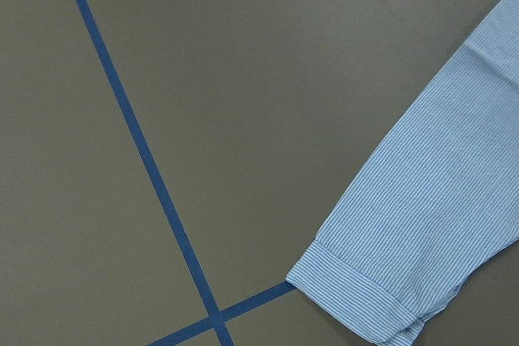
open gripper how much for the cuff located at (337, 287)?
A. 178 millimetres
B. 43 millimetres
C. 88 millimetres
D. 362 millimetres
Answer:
B
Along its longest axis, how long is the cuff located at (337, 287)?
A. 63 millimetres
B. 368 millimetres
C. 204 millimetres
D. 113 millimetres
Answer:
D
